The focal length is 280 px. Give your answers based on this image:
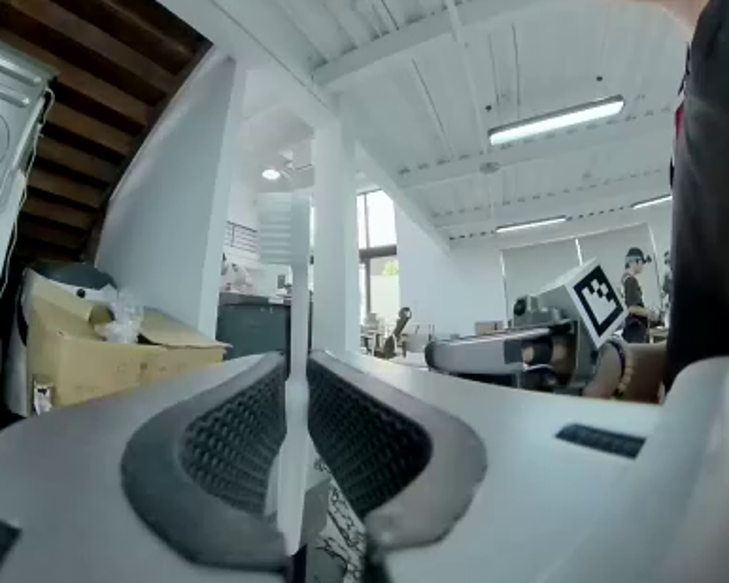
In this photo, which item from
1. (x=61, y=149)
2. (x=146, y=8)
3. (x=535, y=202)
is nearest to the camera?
(x=146, y=8)

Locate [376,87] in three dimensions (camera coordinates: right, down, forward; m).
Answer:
(0.169, -1.512, 1.835)

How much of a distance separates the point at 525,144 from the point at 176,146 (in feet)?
10.82

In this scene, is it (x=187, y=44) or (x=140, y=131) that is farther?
(x=140, y=131)

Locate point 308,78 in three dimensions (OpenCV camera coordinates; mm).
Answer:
(-295, -1353, 1469)

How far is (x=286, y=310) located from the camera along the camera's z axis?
69.29 inches

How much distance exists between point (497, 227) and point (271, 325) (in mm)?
4402

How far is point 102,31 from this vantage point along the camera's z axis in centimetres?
67.9

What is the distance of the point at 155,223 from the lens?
1.33 metres

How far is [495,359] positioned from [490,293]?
6.39 meters

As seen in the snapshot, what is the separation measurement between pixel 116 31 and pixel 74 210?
1444 mm

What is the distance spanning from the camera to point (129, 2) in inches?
24.91

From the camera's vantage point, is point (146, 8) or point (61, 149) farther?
point (61, 149)

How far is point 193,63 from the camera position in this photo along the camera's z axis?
3.652 ft

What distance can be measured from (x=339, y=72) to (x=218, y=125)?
0.93 m

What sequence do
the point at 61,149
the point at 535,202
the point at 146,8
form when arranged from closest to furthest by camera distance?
the point at 146,8 < the point at 61,149 < the point at 535,202

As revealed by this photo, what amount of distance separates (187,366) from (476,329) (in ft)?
20.16

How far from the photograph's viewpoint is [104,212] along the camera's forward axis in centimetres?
179.6

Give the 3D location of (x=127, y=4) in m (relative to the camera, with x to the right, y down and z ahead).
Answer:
(-1.136, -1.427, 0.630)

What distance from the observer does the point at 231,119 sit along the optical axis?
116.0 cm

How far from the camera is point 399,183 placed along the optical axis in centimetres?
320.4

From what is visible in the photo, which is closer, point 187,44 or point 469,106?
point 187,44

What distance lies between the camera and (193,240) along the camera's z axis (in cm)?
112.9
